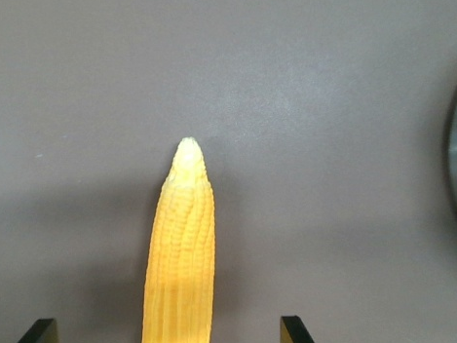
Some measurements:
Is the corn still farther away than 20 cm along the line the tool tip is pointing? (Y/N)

N

